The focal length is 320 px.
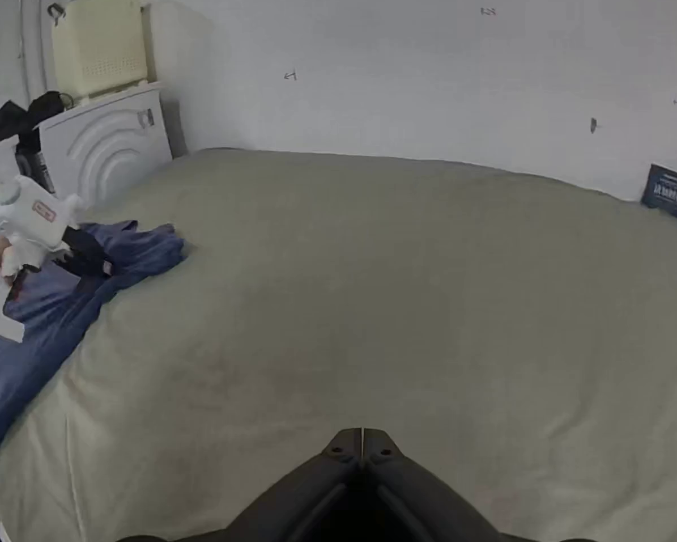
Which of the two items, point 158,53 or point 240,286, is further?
point 158,53

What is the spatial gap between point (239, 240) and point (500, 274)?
39.9cm

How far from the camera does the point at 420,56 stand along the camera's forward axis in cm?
79.4

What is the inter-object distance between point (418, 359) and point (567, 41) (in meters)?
0.94

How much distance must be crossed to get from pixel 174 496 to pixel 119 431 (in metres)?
0.10

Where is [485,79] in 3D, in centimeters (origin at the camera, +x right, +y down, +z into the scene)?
(40.1, -55.2, 75.0)

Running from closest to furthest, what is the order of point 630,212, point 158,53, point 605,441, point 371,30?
point 605,441
point 630,212
point 371,30
point 158,53

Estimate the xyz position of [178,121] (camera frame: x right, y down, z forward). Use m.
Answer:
(-0.765, -0.709, 1.313)

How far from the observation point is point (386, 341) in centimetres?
31.3

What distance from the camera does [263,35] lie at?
3.097 feet

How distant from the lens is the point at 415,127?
92.0cm

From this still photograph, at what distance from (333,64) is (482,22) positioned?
479 mm

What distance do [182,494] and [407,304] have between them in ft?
0.96

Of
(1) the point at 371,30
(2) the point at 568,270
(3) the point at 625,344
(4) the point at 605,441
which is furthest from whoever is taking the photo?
(1) the point at 371,30

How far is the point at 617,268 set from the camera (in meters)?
0.38

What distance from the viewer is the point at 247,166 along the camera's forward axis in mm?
921

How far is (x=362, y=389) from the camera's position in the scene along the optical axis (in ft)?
0.88

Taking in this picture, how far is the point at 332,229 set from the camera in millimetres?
517

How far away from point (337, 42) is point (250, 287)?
888 mm

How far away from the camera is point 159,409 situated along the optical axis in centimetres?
26.2

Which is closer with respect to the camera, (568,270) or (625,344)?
(625,344)

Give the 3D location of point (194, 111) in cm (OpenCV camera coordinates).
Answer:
(-64.9, -71.4, 124.8)

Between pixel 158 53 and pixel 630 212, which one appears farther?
pixel 158 53
